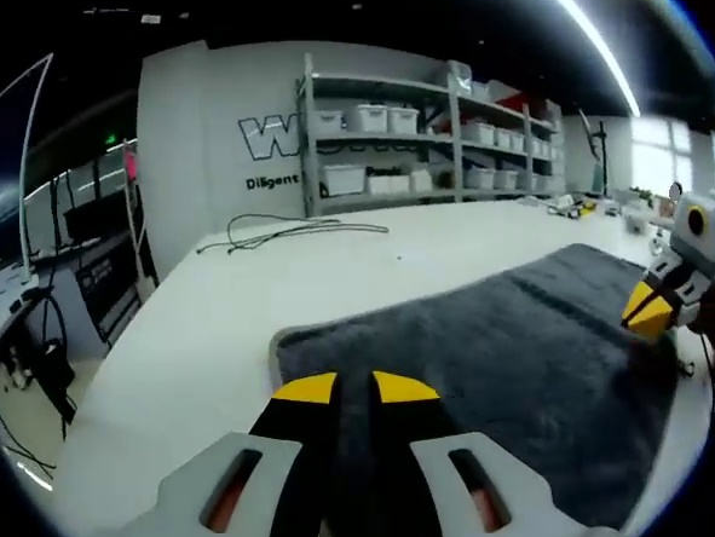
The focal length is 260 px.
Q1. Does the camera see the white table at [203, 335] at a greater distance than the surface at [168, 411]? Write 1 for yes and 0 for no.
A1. 1

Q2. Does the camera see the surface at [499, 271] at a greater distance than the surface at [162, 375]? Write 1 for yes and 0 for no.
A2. 1

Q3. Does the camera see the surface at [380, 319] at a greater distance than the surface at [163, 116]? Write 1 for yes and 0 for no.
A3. 0

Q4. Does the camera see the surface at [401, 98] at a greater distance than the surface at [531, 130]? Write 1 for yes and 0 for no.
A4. 0

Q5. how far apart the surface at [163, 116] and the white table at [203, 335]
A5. approximately 260.4 cm

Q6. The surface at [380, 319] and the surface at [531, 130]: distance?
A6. approximately 471.4 cm

